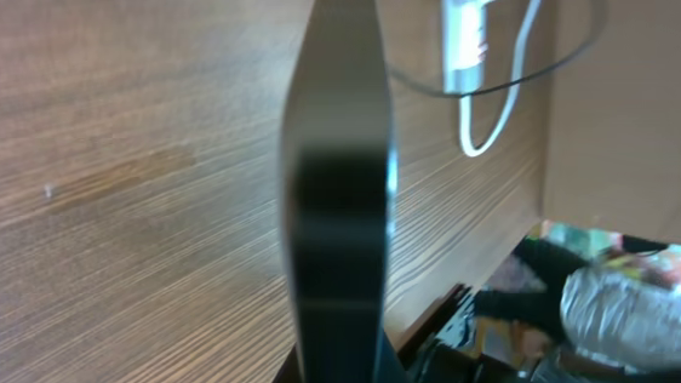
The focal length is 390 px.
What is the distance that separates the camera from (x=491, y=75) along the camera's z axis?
58.2 centimetres

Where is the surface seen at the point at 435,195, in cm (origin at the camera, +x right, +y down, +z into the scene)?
(12.7, 0.6, 52.5)

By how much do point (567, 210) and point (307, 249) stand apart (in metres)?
0.936

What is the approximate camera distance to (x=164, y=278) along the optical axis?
0.274 metres

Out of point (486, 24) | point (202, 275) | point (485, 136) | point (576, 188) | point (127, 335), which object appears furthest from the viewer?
point (576, 188)

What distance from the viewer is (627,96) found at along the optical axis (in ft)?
2.263

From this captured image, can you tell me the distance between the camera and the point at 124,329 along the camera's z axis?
260 mm

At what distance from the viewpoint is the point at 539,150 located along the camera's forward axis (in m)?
0.801

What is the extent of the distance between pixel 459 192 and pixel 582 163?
0.382 metres

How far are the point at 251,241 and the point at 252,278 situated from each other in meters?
0.032

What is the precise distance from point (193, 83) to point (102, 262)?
0.423 feet

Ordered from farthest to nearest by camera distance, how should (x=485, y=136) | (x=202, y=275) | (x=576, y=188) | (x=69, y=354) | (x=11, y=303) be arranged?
1. (x=576, y=188)
2. (x=485, y=136)
3. (x=202, y=275)
4. (x=69, y=354)
5. (x=11, y=303)

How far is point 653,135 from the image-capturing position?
680 mm

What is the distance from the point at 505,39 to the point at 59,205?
60.6cm

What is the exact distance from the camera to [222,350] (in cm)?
31.9

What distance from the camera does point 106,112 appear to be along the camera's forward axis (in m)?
0.232

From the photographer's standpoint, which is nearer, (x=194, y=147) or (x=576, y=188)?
(x=194, y=147)

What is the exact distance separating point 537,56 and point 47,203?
29.53 inches

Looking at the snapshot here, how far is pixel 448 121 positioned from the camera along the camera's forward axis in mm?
518

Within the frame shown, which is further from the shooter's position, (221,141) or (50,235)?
(221,141)

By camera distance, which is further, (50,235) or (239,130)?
(239,130)

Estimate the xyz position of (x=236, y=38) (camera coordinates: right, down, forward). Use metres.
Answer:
(-0.074, -0.109, 0.284)

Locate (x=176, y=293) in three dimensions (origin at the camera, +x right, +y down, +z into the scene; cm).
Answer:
(-11.8, 7.4, 28.2)
